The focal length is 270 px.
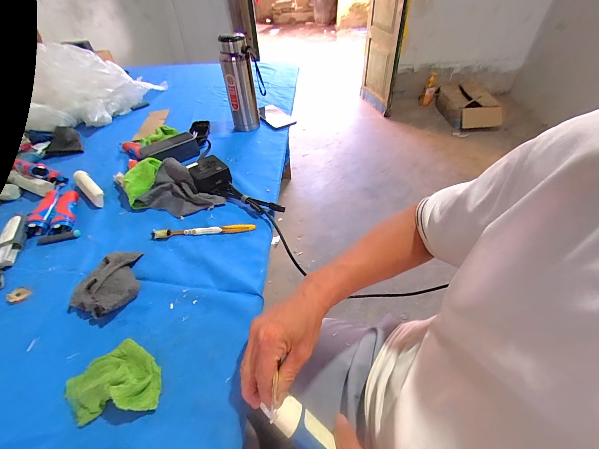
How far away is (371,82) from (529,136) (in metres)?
1.197

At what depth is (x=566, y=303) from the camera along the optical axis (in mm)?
181

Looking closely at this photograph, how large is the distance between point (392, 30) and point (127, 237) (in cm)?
183.2

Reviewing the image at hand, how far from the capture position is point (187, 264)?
450mm

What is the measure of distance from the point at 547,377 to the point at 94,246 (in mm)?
621

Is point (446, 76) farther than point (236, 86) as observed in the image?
Yes

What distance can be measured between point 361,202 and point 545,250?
135.1 cm

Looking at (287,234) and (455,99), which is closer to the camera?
(287,234)

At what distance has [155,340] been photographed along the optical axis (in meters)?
0.366

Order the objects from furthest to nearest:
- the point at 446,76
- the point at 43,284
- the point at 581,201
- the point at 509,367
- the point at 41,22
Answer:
the point at 446,76, the point at 41,22, the point at 43,284, the point at 509,367, the point at 581,201

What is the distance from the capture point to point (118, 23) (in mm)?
1763

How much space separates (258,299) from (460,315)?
0.264 metres

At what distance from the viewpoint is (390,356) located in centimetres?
38.2

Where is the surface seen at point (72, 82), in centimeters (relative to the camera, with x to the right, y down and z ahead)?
(-69.6, -43.5, 82.5)

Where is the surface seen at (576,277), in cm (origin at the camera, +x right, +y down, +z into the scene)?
(18.5, 3.5, 18.0)

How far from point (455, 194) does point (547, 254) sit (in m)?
0.137

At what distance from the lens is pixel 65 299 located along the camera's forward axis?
412 millimetres

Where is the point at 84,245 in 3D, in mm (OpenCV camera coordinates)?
(-391, 38, 489)

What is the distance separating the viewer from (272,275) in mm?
1194

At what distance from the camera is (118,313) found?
39.6 cm

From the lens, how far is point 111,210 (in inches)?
21.93

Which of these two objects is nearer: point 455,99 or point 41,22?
point 41,22

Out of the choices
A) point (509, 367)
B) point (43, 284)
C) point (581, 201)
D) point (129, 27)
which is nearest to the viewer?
point (581, 201)
